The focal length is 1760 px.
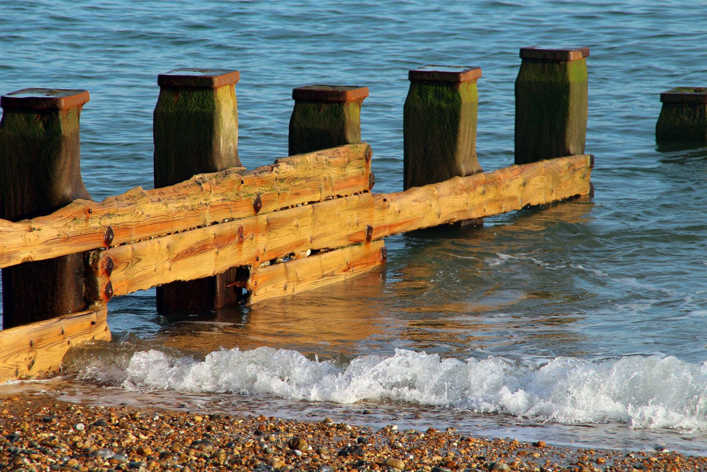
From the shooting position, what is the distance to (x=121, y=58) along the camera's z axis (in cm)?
3519

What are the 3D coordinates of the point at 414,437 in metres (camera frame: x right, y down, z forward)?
(0.29, 0.96, 8.35)

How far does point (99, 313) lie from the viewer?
10.3 m

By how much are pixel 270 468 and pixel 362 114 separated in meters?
21.8

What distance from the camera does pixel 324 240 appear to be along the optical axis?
1323 centimetres

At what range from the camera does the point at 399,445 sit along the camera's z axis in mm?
8094

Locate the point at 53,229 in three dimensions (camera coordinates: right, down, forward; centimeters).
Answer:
(-161, -3, 945)

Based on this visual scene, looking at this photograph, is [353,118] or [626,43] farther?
[626,43]

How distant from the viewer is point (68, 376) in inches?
388

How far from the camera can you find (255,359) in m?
10.2

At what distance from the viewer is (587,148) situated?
2600 centimetres

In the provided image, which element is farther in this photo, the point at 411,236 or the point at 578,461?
the point at 411,236

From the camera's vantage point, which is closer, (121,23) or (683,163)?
(683,163)

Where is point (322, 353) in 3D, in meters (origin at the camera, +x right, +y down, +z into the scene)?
(-0.19, 0.73, 10.94)

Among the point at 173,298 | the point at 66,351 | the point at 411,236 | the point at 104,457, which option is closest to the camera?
the point at 104,457

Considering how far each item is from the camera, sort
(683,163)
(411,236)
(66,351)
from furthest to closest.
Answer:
(683,163) > (411,236) > (66,351)

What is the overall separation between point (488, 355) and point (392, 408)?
1.75 m

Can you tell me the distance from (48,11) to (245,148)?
19.7 m

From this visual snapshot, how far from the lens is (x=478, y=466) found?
774 cm

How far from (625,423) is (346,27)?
111 feet

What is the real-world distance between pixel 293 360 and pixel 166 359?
30.6 inches

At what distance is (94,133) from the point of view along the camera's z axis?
84.2 ft

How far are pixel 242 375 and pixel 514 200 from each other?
23.2ft
